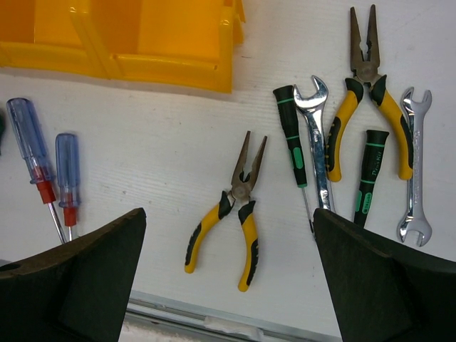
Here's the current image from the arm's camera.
approach-axis distance from the jaw tips to the silver wrench at (414, 222): 58 mm.
the yellow-handled pliers at (243, 184) left or right of hand: Right.
lateral correction for the yellow tray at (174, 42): Left.
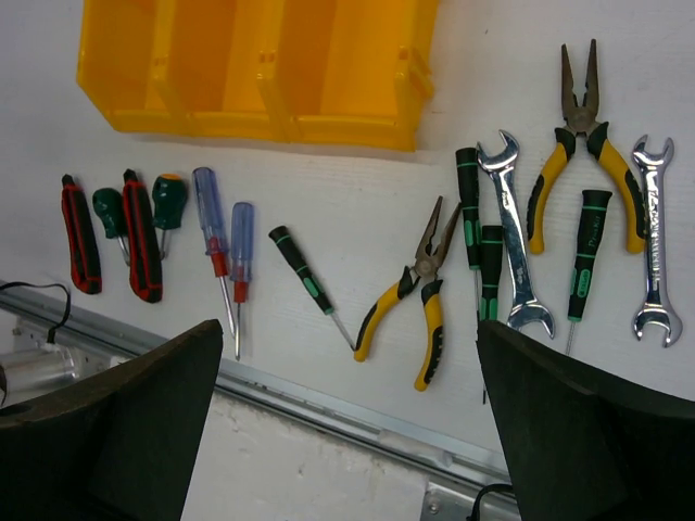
approach-axis distance from the jaw tips to the slim black green-banded driver at (594, 200): 153 mm.
the silver wrench at (527, 309) left or right of hand: Right.
lateral correction for the slim black green-banded driver at (594, 200): Right.
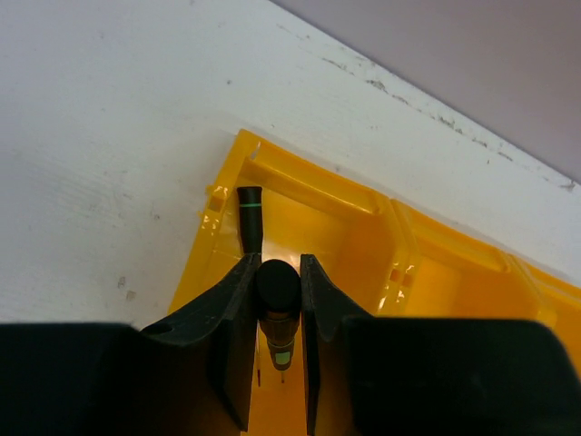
approach-axis distance from the jaw tips to the yellow tray at (402, 263): 33 mm.
the yellow tray at (402, 263) left or right of hand: Right.
